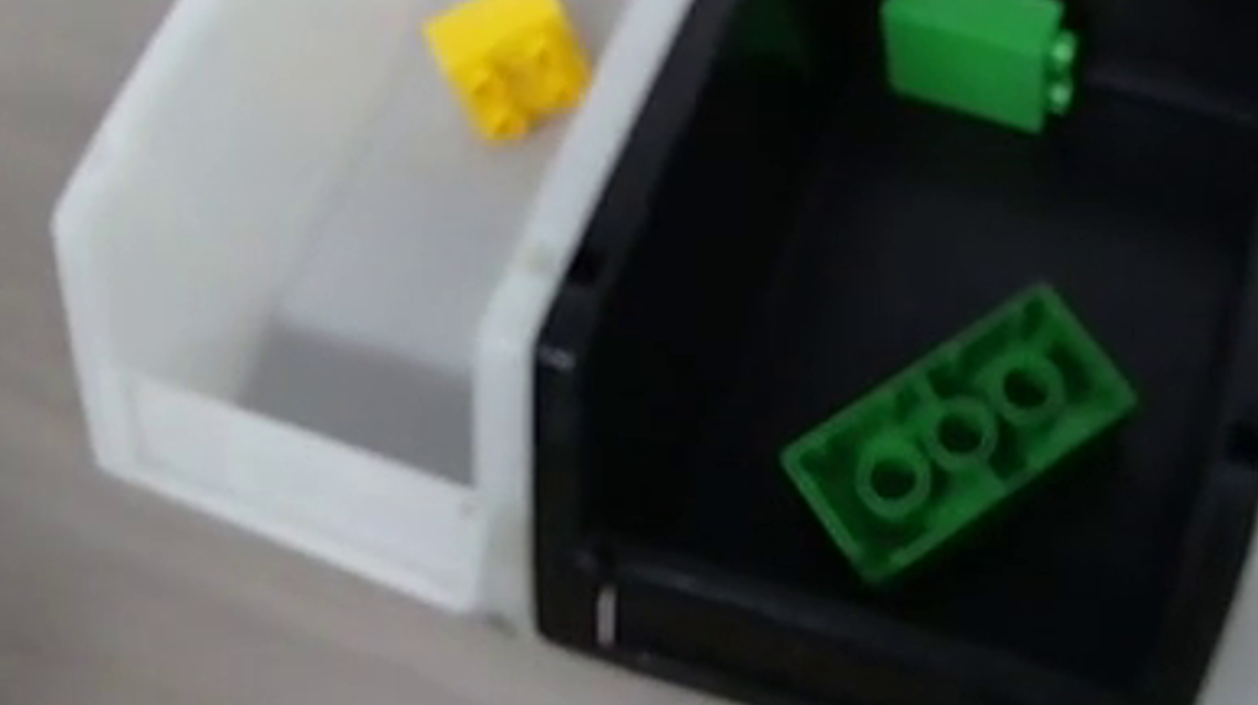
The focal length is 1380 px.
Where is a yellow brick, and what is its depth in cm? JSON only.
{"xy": [505, 56], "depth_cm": 31.0}
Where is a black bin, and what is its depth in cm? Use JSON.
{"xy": [632, 255], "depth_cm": 23.2}
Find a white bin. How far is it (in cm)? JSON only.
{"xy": [242, 108], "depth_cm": 29.2}
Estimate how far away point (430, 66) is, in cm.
34.8
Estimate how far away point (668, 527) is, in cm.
28.4
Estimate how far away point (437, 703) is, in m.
0.289
